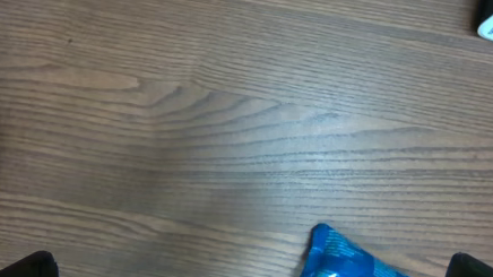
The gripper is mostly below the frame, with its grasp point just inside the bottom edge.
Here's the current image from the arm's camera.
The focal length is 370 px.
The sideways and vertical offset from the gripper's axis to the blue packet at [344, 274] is 8 centimetres to the right and 16 centimetres down.
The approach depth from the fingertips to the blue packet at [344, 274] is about 16 centimetres.
